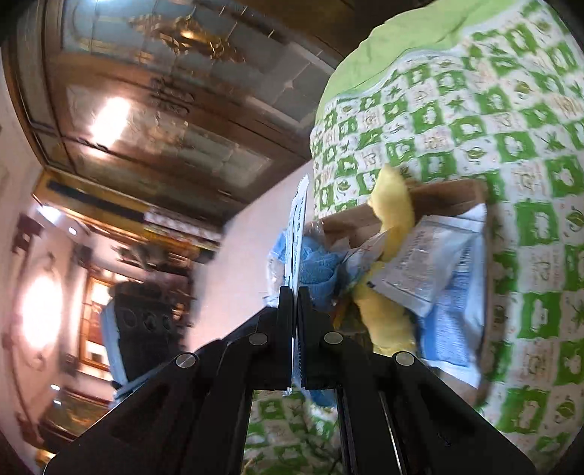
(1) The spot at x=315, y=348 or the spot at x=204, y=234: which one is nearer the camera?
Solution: the spot at x=315, y=348
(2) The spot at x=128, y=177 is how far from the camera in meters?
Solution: 1.75 meters
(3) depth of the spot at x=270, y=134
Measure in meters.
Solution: 1.21 meters
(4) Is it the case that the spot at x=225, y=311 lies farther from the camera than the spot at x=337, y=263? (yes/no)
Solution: yes
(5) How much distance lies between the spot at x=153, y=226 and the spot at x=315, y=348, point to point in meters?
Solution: 2.63 meters
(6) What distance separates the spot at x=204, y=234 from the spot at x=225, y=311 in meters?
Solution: 0.89 meters
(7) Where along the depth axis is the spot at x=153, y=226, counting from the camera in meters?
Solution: 2.22 meters
